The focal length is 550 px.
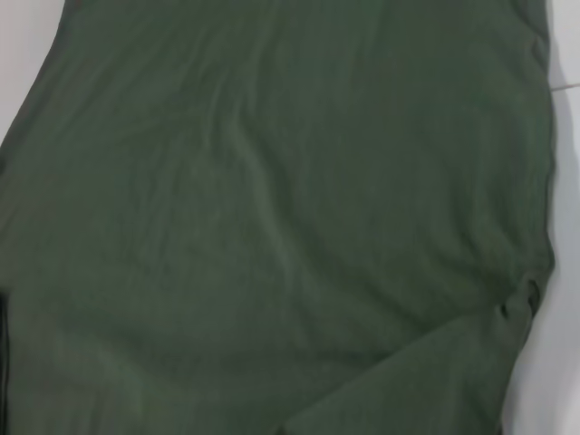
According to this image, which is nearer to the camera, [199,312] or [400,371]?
[400,371]

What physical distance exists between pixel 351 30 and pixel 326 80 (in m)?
0.047

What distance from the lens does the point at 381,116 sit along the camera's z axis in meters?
0.355

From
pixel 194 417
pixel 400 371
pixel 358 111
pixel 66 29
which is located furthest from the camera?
pixel 66 29

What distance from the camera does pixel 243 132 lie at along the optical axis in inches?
16.37

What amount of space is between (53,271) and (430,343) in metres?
0.316

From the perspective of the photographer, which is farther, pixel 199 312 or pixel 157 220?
pixel 157 220

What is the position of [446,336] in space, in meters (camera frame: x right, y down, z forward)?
(0.072, 0.057, 0.264)

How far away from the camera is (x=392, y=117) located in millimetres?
350

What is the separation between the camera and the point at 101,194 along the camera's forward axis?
0.467 metres

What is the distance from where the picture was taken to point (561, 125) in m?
0.293

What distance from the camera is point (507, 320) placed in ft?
0.836

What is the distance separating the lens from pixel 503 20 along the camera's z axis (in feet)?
1.127

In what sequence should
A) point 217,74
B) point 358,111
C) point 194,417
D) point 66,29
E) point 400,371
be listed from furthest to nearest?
point 66,29
point 217,74
point 358,111
point 194,417
point 400,371

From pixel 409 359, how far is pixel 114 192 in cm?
29.4

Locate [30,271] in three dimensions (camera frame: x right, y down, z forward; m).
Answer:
(-0.221, 0.044, 0.461)

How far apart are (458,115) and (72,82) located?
1.452ft

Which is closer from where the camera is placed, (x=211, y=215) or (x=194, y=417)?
(x=194, y=417)

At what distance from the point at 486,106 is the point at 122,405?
0.281m

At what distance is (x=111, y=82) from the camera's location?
557 mm

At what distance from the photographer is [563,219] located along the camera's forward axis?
26.8cm

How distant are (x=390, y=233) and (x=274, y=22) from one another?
24.9 cm

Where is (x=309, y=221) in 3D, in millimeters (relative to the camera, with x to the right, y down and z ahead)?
(9, 2, 340)
